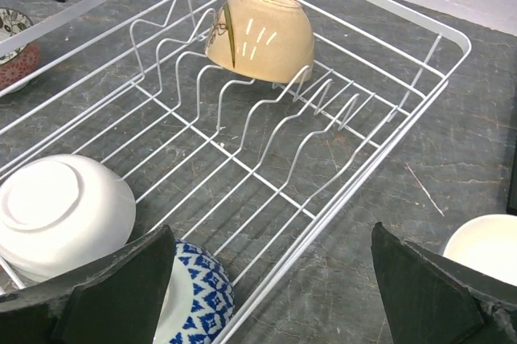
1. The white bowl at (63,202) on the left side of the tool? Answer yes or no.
yes
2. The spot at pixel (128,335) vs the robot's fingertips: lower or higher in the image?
lower
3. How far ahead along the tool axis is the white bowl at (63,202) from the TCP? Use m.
0.075
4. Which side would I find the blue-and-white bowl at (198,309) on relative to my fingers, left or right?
left
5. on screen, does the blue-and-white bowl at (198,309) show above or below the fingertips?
below
